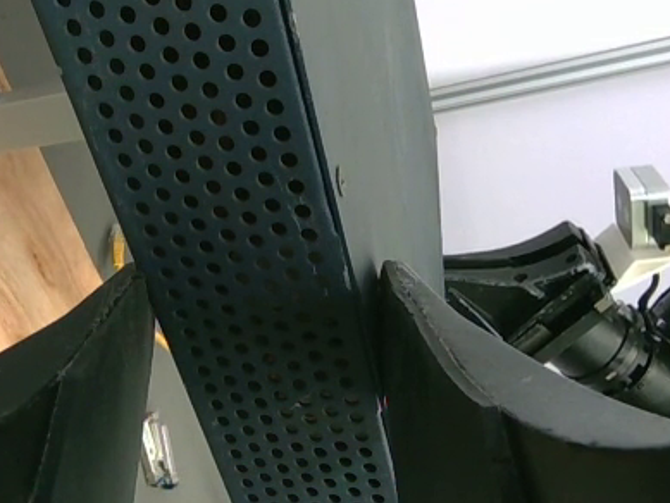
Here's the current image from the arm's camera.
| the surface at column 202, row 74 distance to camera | 10.9 cm. |
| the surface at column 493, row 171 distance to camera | 98.6 cm. |
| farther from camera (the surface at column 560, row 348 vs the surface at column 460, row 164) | The surface at column 460, row 164. |
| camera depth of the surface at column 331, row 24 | 13.7 cm. |
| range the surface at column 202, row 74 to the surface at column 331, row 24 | 3.9 cm. |
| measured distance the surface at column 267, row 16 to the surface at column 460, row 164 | 91.5 cm. |
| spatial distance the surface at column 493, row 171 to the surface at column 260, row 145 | 90.8 cm. |
